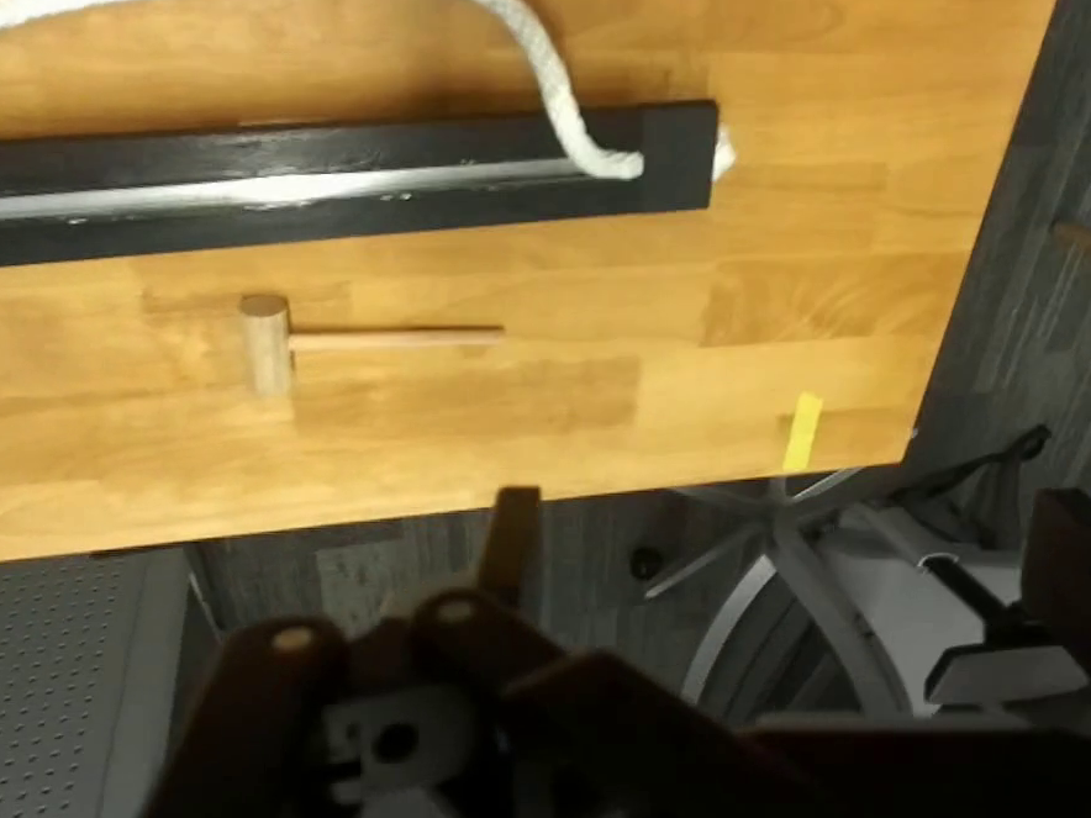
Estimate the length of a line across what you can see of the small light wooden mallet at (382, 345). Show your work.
Physical span ≈ 16.8 cm
Opposite edges: (244, 345), (488, 345)
Span in the image = 488 - 244 = 244 px
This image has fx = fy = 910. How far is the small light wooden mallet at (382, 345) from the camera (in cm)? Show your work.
Depth = focal length × physical span / span in the image = 910 × 16.8 / 244 = 62.7 cm
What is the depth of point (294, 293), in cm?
61.5
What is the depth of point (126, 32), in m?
0.50
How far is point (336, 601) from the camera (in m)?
1.84
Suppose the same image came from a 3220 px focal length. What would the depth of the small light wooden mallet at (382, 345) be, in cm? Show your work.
Depth = focal length × physical span / span in the image = 3220 × 16.8 / 244 = 221.7 cm
